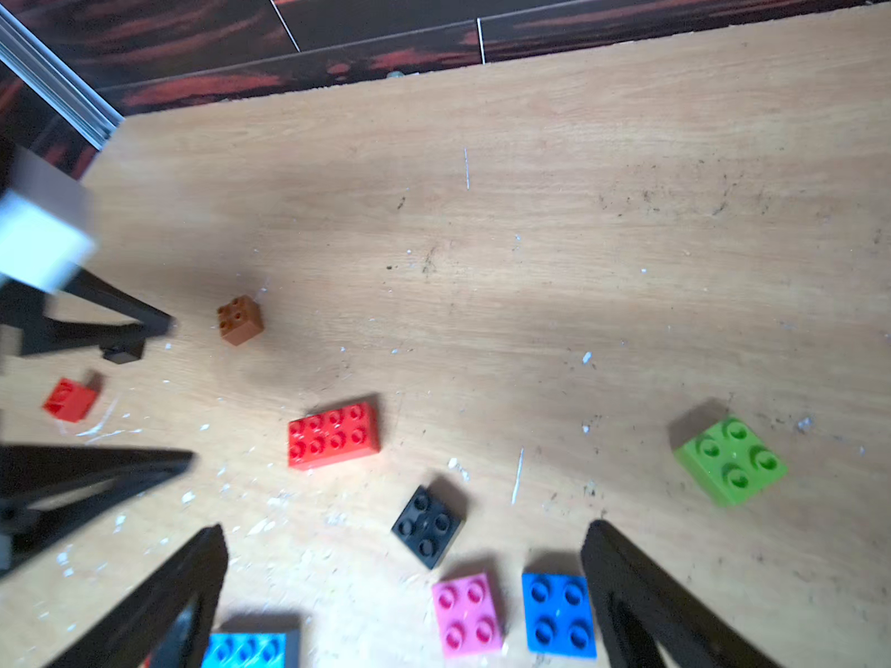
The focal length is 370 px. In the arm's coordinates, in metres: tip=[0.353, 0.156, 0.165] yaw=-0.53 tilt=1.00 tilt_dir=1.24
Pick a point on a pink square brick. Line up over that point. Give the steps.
Pink square brick: at (468, 622)
Going straight down, the gripper lands at: (472, 549)
Offset right in the image ≈ -0.003 m
Offset up in the image ≈ -0.032 m
Image right, in the arm's axes = (cos(yaw), sin(yaw)) = (cos(-0.53), sin(-0.53)) = (0.863, -0.506)
Image up, in the arm's axes = (-sin(yaw), cos(yaw)) = (0.506, 0.863)
Move = offset right · image right + offset up · image up = -0.003 · (0.863, -0.506) + (-0.032) · (0.506, 0.863) = (-0.019, -0.026) m
Target = tip + move = (0.353, 0.156) + (-0.019, -0.026) = (0.334, 0.130) m
Distance to move = √((-0.019)² + (-0.026)²) = 0.032 m
Lined up before the move (within 0.02 m)? 0.032 ≥ 0.02, so no
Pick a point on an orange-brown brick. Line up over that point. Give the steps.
Orange-brown brick: at (238, 316)
Going straight down, the gripper lands at: (472, 549)
Offset right in the image ≈ -0.192 m
Offset up in the image ≈ 0.174 m
Image right, in the arm's axes = (cos(yaw), sin(yaw)) = (cos(-0.53), sin(-0.53)) = (0.863, -0.506)
Image up, in the arm's axes = (-sin(yaw), cos(yaw)) = (0.506, 0.863)
Move = offset right · image right + offset up · image up = -0.192 · (0.863, -0.506) + 0.174 · (0.506, 0.863) = (-0.078, 0.247) m
Target = tip + move = (0.353, 0.156) + (-0.078, 0.247) = (0.275, 0.403) m
Distance to move = √((-0.078)² + 0.247²) = 0.259 m
Lined up before the move (within 0.02 m)? 0.259 ≥ 0.02, so no
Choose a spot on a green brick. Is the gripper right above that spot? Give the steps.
Green brick: at (728, 457)
Going straight down, the gripper lands at: (472, 549)
Offset right in the image ≈ 0.137 m
Offset up in the image ≈ 0.040 m
Image right, in the arm's axes = (cos(yaw), sin(yaw)) = (cos(-0.53), sin(-0.53)) = (0.863, -0.506)
Image up, in the arm's axes = (-sin(yaw), cos(yaw)) = (0.506, 0.863)
Move = offset right · image right + offset up · image up = 0.137 · (0.863, -0.506) + 0.040 · (0.506, 0.863) = (0.138, -0.035) m
Target = tip + move = (0.353, 0.156) + (0.138, -0.035) = (0.491, 0.121) m
Distance to move = √(0.138² + (-0.035)²) = 0.142 m
Lined up (within 0.02 m)? 0.142 ≥ 0.02, so no
